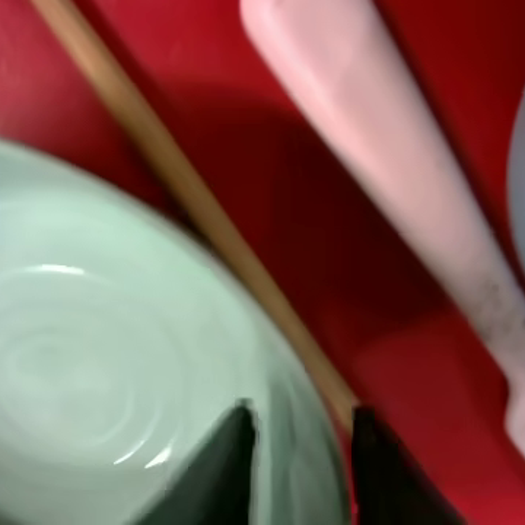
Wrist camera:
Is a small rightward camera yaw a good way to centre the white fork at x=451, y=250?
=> yes
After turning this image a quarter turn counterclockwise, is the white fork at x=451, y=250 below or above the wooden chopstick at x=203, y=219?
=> above
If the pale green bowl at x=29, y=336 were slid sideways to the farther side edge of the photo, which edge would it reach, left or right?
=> right
